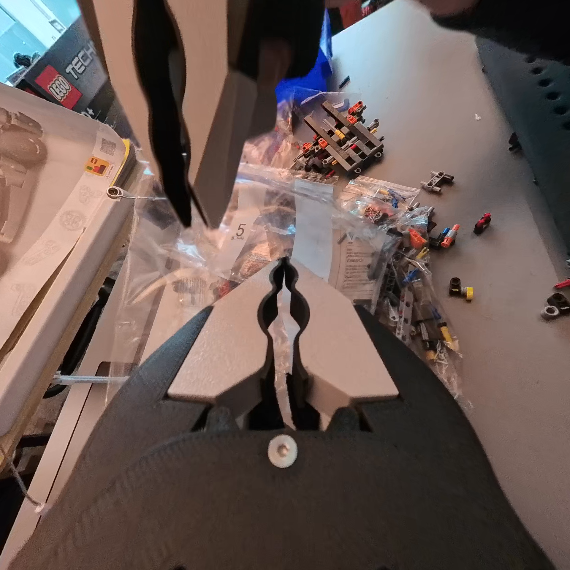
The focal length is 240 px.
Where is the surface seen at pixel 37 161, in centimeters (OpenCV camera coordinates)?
(-22.1, -11.0, 21.3)

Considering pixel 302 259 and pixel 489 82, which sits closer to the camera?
pixel 302 259

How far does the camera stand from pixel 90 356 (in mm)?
450

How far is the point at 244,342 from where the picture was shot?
3.11 inches

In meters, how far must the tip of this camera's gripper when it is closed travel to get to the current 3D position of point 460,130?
0.300

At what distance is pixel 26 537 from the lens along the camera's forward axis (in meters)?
0.339

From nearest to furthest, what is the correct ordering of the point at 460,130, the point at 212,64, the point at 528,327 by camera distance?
the point at 212,64, the point at 528,327, the point at 460,130

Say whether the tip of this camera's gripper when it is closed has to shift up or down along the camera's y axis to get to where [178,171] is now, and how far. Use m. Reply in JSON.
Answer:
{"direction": "up", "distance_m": 0.039}

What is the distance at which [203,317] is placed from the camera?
0.089 meters

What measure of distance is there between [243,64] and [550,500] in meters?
0.283

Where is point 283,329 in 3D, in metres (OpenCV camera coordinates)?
(-0.002, 0.050, 0.269)

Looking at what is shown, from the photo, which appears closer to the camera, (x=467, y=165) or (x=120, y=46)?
(x=120, y=46)

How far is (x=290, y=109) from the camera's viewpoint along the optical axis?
38.1 cm

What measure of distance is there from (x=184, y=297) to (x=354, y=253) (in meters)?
0.255

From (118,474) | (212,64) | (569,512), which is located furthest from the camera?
(569,512)

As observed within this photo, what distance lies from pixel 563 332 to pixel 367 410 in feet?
0.718

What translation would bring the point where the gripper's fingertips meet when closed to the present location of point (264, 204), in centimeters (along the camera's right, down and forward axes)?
(-3.1, -10.2, 19.8)

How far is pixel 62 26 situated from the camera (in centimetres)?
387.9

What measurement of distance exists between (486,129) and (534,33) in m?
0.137

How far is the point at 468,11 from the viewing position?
0.143 metres

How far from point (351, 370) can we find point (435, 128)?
1.194 feet

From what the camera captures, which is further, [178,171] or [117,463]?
[178,171]

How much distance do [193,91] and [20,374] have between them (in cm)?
21.8

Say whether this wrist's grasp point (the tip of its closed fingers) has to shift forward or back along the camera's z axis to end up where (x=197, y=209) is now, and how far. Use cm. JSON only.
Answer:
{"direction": "back", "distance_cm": 3.8}

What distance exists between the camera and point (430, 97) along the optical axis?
0.326 meters

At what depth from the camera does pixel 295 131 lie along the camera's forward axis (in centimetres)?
42.4

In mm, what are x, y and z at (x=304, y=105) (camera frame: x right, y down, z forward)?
(31, -279, 372)
